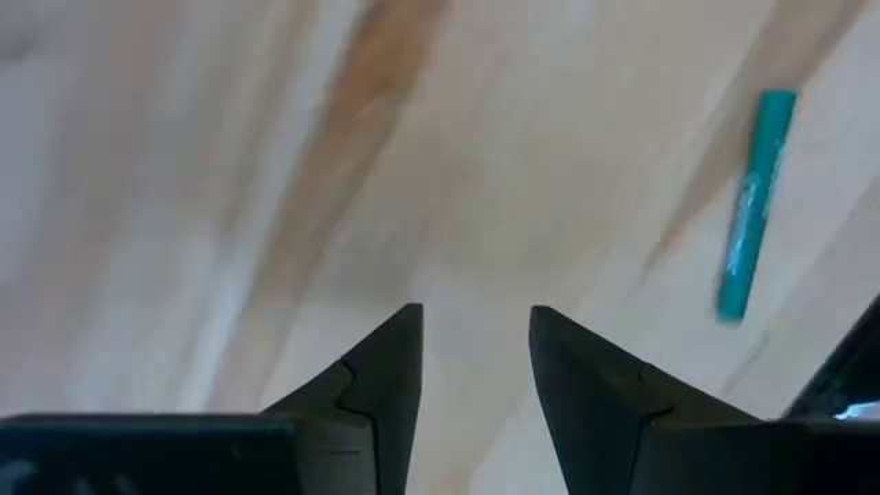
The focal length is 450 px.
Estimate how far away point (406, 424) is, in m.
0.083
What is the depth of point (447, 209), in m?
0.103
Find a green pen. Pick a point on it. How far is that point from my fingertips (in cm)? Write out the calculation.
Where the fingertips would meet: at (484, 329), depth ≈ 11.0 cm
Green pen: at (755, 206), depth ≈ 13.5 cm
Forward = object depth - fingertip depth = 13.5 - 11.0 = 2.5 cm
Right of the fingertips ≈ 8.6 cm
Down from the fingertips ≈ -3.3 cm
Distance = √(forward² + right² + down²) = √(2.5² + 8.6² + (-3.3)²) = 9.5 cm
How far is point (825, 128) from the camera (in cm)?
13.2
